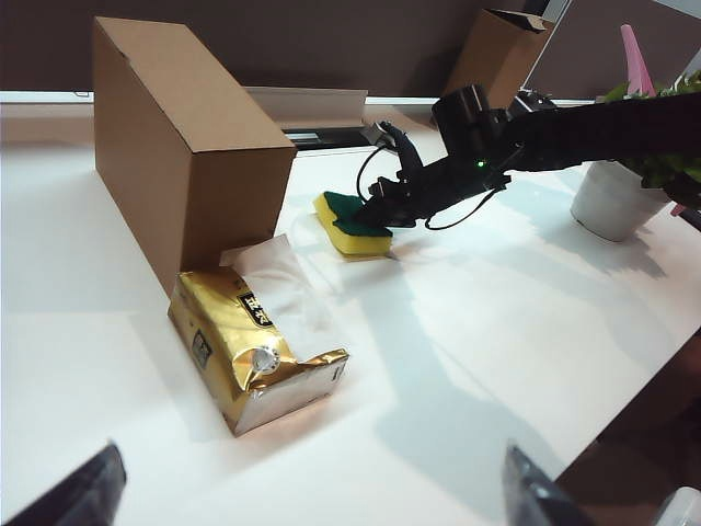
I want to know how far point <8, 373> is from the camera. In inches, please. 14.7 inches.
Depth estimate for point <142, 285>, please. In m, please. 0.478 metres.
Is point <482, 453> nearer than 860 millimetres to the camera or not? Yes.
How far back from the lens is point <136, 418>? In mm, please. 381 millimetres.
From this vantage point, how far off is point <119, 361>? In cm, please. 41.1 centimetres.
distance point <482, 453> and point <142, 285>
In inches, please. 14.1 inches.
